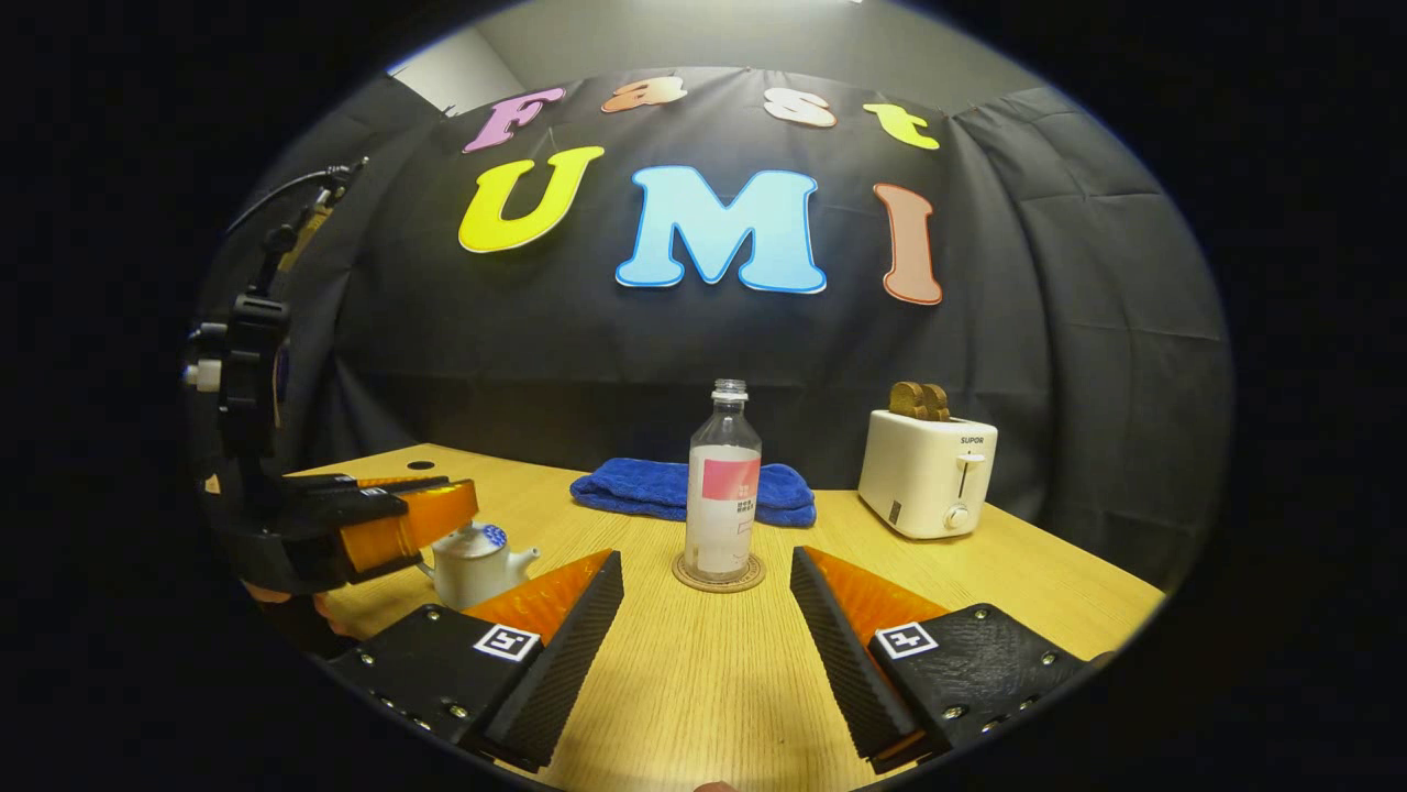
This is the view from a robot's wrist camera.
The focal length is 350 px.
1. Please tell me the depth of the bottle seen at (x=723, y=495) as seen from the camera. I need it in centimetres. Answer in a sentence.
Looking through the camera, the bottle seen at (x=723, y=495) is about 24.8 centimetres away.
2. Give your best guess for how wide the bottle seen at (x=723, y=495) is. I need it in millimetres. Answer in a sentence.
A gripper closing on the bottle seen at (x=723, y=495) needs an opening of about 51 millimetres.
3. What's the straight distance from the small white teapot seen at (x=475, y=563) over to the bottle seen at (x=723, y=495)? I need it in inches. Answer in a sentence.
The small white teapot seen at (x=475, y=563) and the bottle seen at (x=723, y=495) sit about 7.3 inches from each other.
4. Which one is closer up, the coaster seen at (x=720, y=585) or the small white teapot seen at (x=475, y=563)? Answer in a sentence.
The coaster seen at (x=720, y=585) and the small white teapot seen at (x=475, y=563) differ in depth, and the closer of them is the small white teapot.
